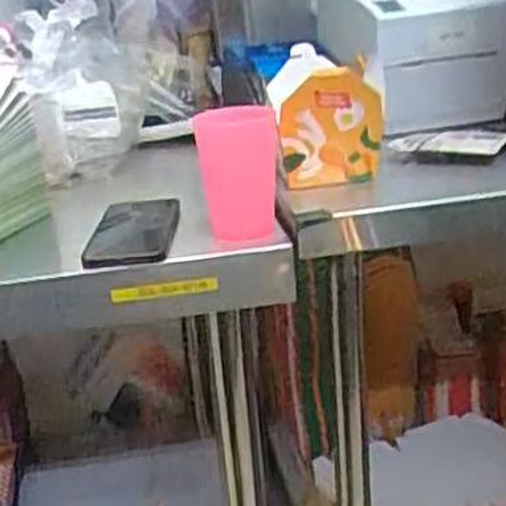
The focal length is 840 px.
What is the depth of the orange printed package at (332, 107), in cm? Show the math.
Opposite edges: (305, 42), (305, 189)
Physical size ≈ 14.5 cm
Apparent size = 189 − 42 = 147 px
Depth = focal length × physical size / apparent size = 840 × 14.5 / 147 = 82.9 cm
